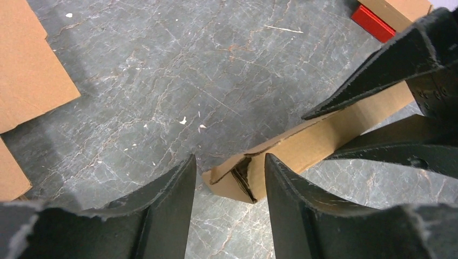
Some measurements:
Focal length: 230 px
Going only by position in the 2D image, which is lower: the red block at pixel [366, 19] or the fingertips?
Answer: The fingertips.
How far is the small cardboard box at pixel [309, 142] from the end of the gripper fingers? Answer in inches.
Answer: 2.5 in.
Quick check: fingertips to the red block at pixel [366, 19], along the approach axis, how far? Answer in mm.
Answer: 336 mm.
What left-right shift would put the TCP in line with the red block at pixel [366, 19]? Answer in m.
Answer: Right: 0.245 m.
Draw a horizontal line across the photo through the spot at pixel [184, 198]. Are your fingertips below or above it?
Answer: Above.
